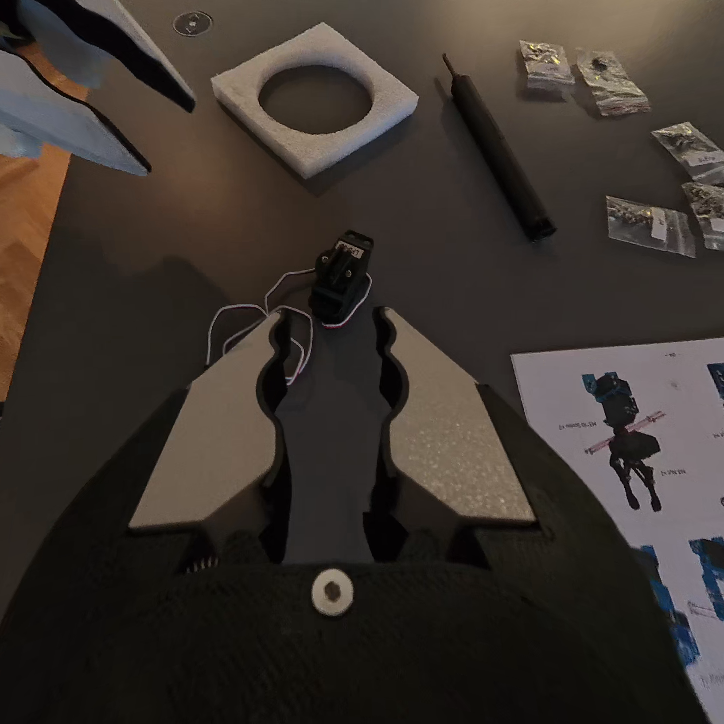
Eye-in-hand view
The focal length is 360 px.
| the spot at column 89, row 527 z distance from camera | 60mm |
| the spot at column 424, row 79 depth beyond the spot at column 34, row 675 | 253mm |
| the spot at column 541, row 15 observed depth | 338mm |
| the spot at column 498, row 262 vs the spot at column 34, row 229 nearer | the spot at column 498, row 262 |
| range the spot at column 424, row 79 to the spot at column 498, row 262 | 185mm |
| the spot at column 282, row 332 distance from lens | 125mm |
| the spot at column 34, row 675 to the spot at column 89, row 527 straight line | 20mm |
